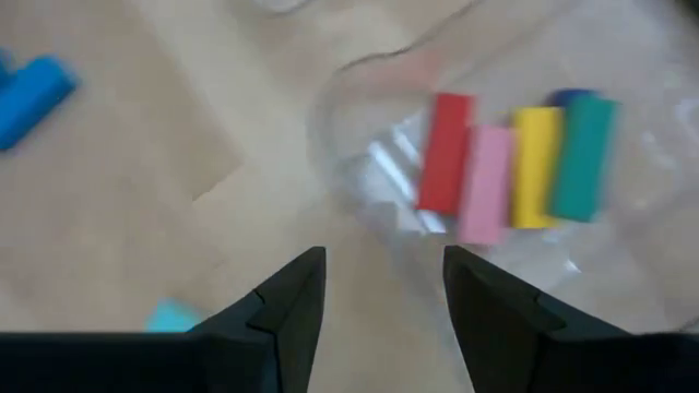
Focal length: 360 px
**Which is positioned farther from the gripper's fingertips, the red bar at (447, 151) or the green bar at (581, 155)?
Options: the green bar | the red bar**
the green bar

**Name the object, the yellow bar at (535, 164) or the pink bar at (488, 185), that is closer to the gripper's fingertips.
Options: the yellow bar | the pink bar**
the pink bar

